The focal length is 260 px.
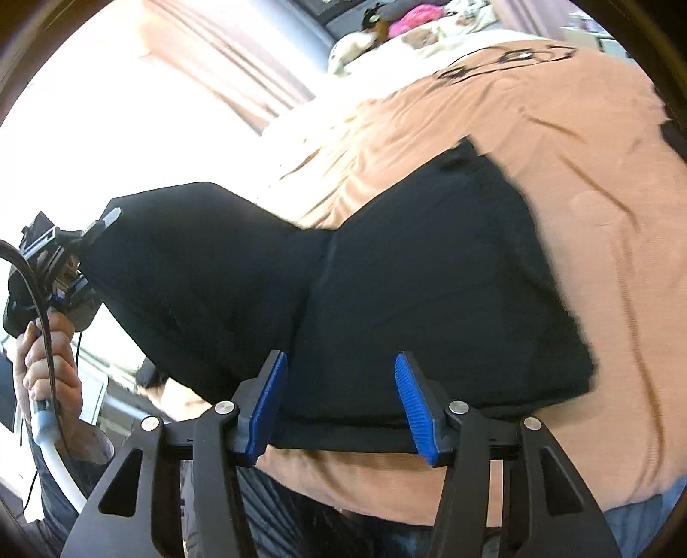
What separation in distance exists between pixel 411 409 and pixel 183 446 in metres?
0.081

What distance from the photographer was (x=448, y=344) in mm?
176

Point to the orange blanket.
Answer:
(580, 150)

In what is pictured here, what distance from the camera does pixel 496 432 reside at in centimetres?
6.5

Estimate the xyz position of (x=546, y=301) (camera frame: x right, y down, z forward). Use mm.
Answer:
(141, 7, 145)

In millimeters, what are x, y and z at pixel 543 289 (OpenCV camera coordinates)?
(141, -1, 149)

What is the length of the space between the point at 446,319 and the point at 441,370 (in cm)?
3.9

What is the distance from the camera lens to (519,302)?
0.520 feet

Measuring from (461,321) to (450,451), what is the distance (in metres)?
0.133

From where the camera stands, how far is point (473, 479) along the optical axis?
0.156ft

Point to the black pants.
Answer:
(430, 301)

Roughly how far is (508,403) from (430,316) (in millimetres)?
89

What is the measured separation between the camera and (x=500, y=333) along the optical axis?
0.518ft

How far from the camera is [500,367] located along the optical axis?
14.4 cm

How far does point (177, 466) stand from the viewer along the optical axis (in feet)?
0.199

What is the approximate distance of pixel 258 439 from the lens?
0.070 metres

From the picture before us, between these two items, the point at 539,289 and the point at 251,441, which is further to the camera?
the point at 539,289

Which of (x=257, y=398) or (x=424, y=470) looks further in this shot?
(x=424, y=470)

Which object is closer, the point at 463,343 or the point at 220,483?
the point at 220,483
